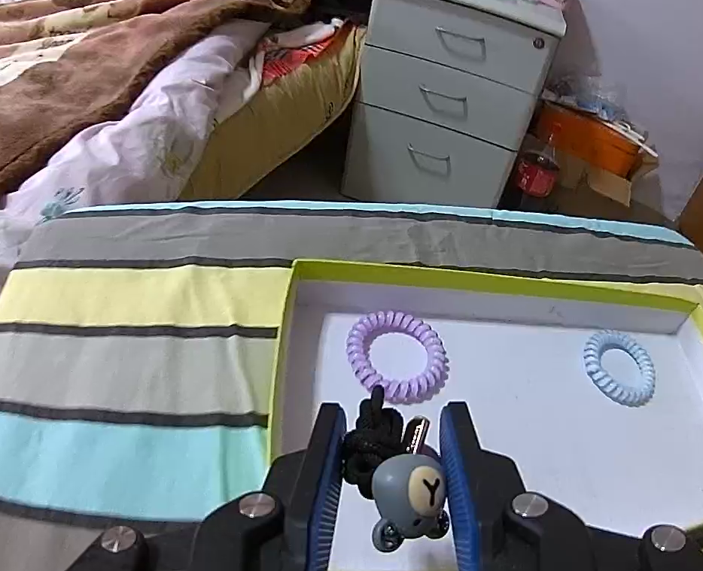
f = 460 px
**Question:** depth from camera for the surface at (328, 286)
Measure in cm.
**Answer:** 24.3 cm.

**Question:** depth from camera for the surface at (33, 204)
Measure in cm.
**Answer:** 37.2 cm.

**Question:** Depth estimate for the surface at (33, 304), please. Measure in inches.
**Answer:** 9.0 in.

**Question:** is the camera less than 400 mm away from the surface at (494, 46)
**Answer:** No.

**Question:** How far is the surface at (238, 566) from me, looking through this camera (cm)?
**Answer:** 5.9 cm.

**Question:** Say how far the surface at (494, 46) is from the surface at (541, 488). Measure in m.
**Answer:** 0.852 m.

